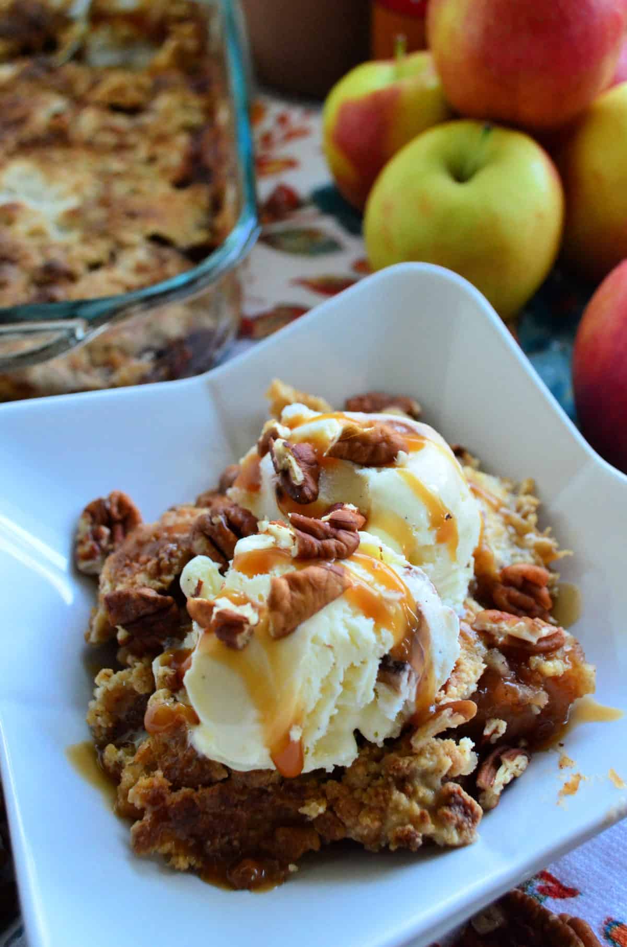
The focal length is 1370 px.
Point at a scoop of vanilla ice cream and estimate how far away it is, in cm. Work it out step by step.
Pixel: (315, 659)
Edge pixels: (194, 708), (450, 608)
Apparent size = sqrt((450 - 194)^2 + (708 - 608)^2) = 275 px
Physical size: about 6.2 cm
Depth = focal length * physical size / apparent size = 1370 * 6.2 / 275 = 30.9 cm
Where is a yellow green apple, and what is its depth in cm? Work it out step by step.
Pixel: (470, 209)
Edge pixels: (375, 183), (561, 234)
Apparent size = sqrt((561 - 375)^2 + (234 - 183)^2) = 193 px
Physical size: about 6.8 cm
Depth = focal length * physical size / apparent size = 1370 * 6.8 / 193 = 48.3 cm
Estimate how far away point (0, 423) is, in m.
0.38
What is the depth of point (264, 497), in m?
0.36
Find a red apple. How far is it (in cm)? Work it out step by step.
Pixel: (379, 118)
Edge pixels: (333, 177), (428, 52)
Apparent size = sqrt((428 - 333)^2 + (177 - 52)^2) = 157 px
Physical size: about 6.2 cm
Depth = focal length * physical size / apparent size = 1370 * 6.2 / 157 = 54.1 cm
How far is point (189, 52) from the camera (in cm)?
63.7
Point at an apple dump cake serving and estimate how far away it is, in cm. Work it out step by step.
Pixel: (326, 643)
Edge pixels: (106, 772), (534, 522)
Apparent size = sqrt((534 - 106)^2 + (772 - 522)^2) = 496 px
Physical size: about 11.7 cm
Depth = focal length * physical size / apparent size = 1370 * 11.7 / 496 = 32.3 cm
